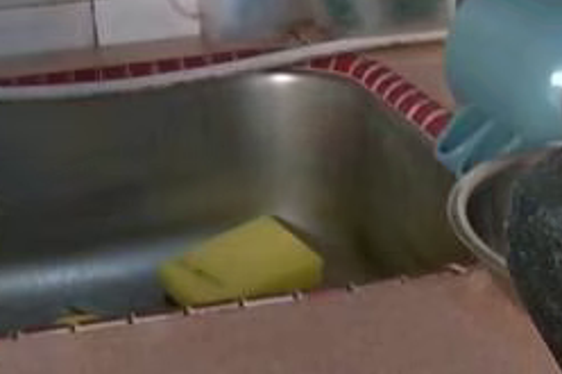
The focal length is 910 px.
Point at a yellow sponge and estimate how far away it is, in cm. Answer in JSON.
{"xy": [257, 259], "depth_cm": 61.6}
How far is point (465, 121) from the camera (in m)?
0.435
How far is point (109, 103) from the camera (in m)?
0.614
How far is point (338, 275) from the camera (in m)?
0.615
